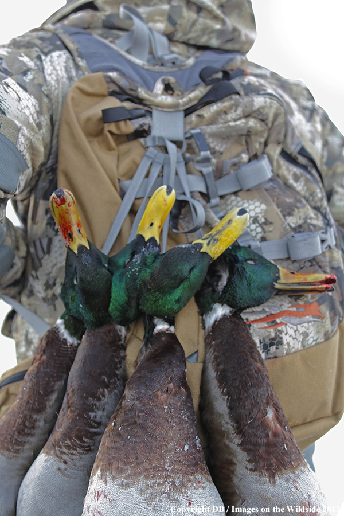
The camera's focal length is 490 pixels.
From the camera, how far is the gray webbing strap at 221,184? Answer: roughly 561 mm
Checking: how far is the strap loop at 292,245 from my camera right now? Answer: roughly 563 mm
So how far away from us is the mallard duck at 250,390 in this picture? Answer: roughly 436 mm
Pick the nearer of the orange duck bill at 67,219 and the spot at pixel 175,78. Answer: the orange duck bill at 67,219
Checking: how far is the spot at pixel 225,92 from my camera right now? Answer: roughly 562 mm
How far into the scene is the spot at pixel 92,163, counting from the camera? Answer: roughly 529 mm
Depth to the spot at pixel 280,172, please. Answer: roughly 596 mm
